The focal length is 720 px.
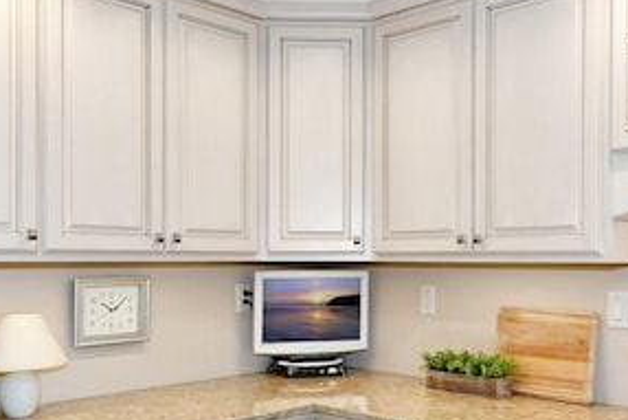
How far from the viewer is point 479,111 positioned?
2375 millimetres

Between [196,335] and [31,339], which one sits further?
[196,335]

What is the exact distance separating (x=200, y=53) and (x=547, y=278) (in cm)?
143

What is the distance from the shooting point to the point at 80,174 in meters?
2.23

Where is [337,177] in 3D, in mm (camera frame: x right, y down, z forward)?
(91, -117, 2708)

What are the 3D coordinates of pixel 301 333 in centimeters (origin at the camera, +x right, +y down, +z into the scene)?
(-4, 50, 287)

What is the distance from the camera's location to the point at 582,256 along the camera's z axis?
82.6 inches

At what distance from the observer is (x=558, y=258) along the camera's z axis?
2150 mm

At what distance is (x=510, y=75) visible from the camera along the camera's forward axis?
2305 millimetres

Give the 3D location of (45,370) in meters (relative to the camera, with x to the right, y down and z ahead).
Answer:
(-0.81, 0.49, 2.21)

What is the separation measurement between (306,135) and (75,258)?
3.14 feet

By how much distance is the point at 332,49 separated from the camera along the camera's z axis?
2.75m

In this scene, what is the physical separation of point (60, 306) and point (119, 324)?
21 cm

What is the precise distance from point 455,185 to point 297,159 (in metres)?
0.62

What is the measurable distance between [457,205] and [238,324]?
3.52ft

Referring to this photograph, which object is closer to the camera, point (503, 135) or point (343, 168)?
point (503, 135)

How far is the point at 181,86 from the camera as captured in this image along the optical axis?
2.50m

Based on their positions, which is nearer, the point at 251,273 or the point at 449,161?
the point at 449,161

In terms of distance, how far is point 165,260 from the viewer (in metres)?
2.43

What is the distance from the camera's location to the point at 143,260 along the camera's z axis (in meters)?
2.38

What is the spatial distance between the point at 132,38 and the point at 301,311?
119 cm
